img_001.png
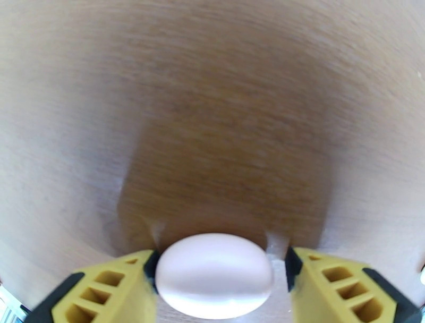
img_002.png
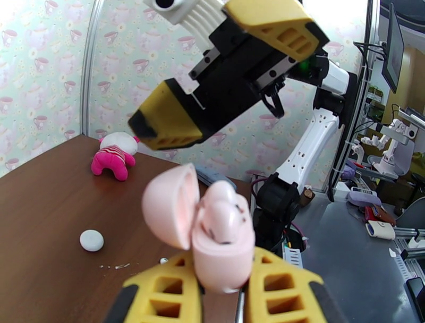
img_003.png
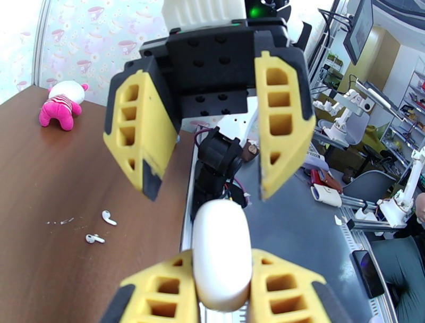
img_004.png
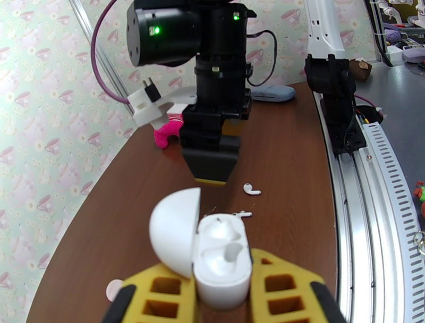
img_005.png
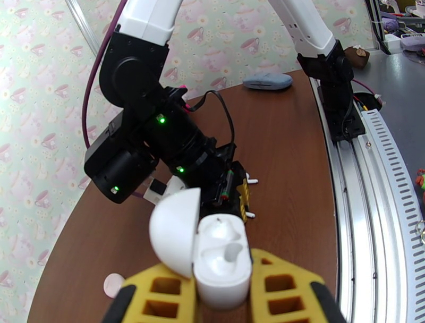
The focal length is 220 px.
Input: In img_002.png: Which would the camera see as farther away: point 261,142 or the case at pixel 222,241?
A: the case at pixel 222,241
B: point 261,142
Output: B
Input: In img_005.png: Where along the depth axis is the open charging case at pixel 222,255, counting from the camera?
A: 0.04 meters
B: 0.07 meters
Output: B
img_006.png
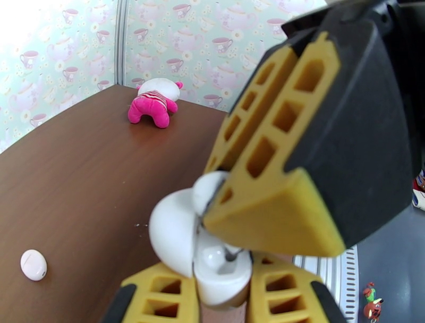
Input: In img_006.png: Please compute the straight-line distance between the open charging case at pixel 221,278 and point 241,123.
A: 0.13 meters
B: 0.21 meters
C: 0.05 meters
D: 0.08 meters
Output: C
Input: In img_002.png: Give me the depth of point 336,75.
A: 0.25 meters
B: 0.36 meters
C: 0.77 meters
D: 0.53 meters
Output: B
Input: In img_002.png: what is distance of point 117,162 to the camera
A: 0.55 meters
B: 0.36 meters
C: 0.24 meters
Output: A
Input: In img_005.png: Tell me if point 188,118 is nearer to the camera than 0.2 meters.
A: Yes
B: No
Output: B
